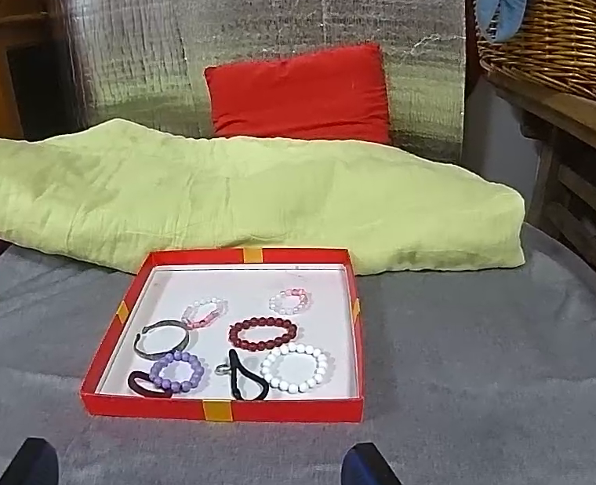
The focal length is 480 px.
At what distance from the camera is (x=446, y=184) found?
66.7 centimetres

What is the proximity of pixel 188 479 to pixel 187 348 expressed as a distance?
0.549 feet

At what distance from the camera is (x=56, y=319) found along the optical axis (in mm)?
543

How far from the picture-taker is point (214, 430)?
1.296ft

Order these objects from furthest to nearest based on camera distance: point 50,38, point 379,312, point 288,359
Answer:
point 50,38
point 379,312
point 288,359

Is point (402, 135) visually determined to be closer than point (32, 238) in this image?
No

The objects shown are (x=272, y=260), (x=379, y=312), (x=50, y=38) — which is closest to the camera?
(x=379, y=312)

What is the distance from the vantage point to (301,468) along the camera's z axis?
35.9 cm

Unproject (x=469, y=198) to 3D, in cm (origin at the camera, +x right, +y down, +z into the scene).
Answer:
(23.9, -6.5, 63.9)

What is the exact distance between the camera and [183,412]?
1.319ft

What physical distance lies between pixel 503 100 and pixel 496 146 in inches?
4.75

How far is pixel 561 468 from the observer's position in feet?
1.151

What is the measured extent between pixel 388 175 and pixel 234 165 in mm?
261

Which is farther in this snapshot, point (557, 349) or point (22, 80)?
point (22, 80)

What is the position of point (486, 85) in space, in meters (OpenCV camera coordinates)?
(0.485, -0.401, 1.108)

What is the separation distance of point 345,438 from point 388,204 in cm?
35.8

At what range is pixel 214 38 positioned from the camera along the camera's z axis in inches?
42.45

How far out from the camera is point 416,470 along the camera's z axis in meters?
0.357

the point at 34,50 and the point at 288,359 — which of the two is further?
the point at 34,50

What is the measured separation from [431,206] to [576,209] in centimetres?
70.7

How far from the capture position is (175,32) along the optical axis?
1.069m

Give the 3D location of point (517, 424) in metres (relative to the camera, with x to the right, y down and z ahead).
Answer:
(0.215, 0.159, 0.399)

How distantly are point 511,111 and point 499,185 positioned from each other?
585mm
